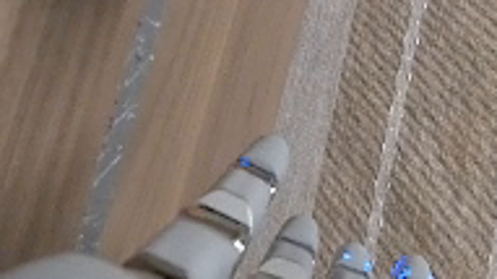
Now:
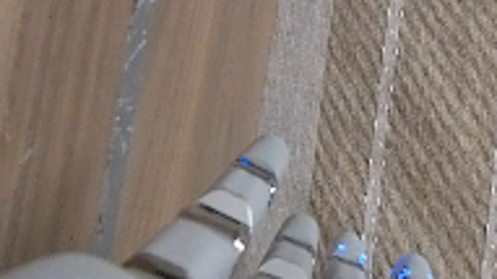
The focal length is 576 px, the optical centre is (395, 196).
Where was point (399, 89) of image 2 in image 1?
[395, 188]
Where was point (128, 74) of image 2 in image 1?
[99, 190]
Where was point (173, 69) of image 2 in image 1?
[153, 177]
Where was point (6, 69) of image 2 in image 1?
out of view
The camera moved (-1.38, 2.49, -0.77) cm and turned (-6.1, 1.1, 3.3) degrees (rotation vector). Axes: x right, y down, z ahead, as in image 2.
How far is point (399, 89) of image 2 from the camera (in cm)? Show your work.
Match in image 1: (395, 188)
Lens distortion: small, but non-square pixels can throw off triangulation
Depth by eye ~ 47.4 cm
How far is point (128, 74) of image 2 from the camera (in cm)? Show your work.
Match in image 1: (99, 190)
Lens distortion: small, but non-square pixels can throw off triangulation
Depth by eye ~ 22.2 cm
